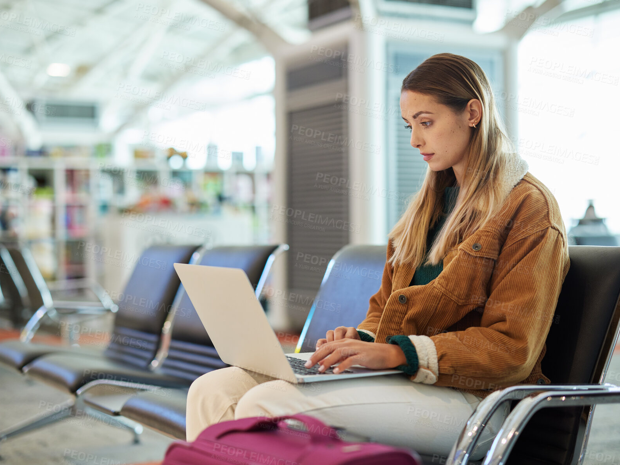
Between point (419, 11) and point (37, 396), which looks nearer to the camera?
point (37, 396)

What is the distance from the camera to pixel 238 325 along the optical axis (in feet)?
3.91

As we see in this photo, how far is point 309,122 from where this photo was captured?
4492 millimetres

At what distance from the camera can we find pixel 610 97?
564 centimetres

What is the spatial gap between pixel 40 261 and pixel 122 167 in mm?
1651

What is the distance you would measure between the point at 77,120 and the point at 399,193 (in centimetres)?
830

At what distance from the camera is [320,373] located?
3.76ft

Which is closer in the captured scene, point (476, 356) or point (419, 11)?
point (476, 356)

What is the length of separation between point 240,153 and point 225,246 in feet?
22.8

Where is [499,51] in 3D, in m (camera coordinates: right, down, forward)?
(1.25, -1.19, 4.16)

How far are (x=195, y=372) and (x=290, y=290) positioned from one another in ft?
7.97

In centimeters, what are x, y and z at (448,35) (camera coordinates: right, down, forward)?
(89, -127, 408)

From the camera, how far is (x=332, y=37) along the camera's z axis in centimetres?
428

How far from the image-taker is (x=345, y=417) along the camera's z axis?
3.56ft

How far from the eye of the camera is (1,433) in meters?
2.36

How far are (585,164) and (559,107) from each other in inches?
19.1

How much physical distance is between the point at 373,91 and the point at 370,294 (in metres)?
2.57

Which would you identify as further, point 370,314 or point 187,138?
point 187,138

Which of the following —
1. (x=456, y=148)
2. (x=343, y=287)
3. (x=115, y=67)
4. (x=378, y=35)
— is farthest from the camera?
(x=115, y=67)

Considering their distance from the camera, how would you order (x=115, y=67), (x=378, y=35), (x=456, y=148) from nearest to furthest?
(x=456, y=148), (x=378, y=35), (x=115, y=67)

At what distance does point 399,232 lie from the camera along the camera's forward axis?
155cm

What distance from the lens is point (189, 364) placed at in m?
2.22

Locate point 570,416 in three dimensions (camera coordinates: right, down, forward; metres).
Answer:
(0.50, 0.36, 1.22)
